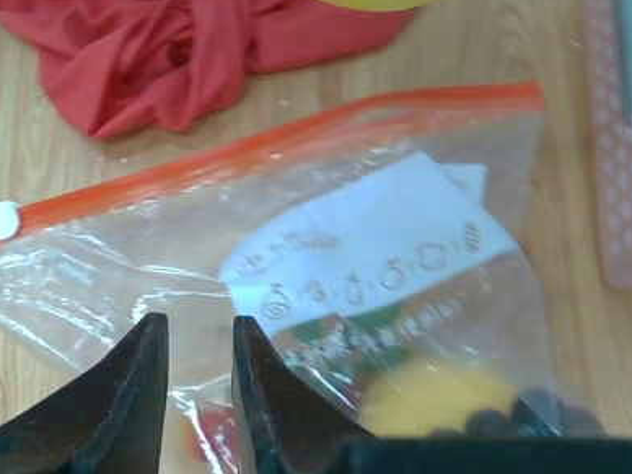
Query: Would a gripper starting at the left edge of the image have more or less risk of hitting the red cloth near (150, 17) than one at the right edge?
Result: More.
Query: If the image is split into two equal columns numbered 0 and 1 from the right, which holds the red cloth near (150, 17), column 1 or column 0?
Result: Column 1.
